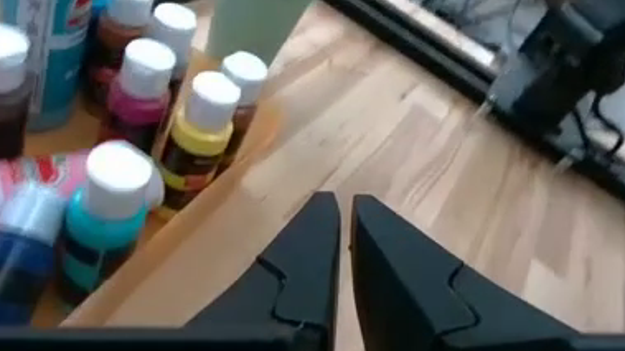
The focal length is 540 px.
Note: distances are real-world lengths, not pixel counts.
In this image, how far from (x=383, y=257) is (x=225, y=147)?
26.5 cm

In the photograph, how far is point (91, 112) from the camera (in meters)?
0.37

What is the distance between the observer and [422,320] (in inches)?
2.48

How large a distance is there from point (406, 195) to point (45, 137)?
28.6cm

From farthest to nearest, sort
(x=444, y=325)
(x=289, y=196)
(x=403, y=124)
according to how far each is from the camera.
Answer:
(x=403, y=124), (x=289, y=196), (x=444, y=325)

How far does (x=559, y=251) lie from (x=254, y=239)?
30.3cm

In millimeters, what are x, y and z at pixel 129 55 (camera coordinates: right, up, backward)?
(-97, 64, -275)

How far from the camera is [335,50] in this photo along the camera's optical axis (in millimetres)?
601

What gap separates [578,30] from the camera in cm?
56.2

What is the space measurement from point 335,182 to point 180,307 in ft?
0.58

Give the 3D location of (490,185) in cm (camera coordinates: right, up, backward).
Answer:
(17.4, -0.9, -53.2)

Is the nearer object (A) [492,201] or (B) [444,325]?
(B) [444,325]

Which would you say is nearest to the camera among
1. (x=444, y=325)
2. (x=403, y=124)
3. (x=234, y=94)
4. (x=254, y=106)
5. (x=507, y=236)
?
(x=444, y=325)

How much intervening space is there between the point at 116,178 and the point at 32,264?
5.2cm

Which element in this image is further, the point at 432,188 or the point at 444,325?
the point at 432,188

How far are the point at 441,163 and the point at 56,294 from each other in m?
0.37

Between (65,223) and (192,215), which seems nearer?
(65,223)

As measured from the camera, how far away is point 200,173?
1.005 feet

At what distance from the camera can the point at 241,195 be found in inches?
15.06

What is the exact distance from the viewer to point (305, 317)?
6.2 centimetres

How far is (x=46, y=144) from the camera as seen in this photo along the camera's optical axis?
1.104 ft

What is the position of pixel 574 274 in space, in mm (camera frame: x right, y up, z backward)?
(232, -87, -488)

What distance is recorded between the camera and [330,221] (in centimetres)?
9.0
